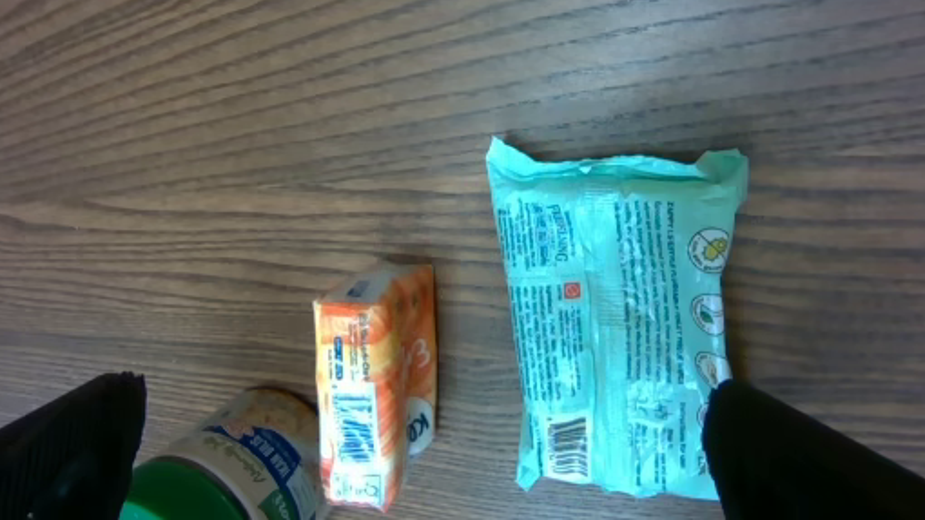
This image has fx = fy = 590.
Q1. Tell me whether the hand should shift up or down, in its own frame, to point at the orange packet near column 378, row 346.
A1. down

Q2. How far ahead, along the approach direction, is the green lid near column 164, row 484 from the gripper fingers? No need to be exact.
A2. roughly 7 centimeters

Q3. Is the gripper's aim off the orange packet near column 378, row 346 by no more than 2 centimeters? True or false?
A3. false

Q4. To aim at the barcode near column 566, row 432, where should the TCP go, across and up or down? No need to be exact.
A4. right by 5 centimeters and down by 8 centimeters

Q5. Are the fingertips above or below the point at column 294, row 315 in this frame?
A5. below

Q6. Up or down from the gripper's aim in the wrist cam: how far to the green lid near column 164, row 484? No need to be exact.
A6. down by 10 centimeters

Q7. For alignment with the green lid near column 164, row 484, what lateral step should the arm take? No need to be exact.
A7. left by 9 centimeters

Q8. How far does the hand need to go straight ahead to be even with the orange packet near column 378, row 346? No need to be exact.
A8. roughly 8 centimeters

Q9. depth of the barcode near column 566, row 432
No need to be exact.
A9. roughly 20 centimeters

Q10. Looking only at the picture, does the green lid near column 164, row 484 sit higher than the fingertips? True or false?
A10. false

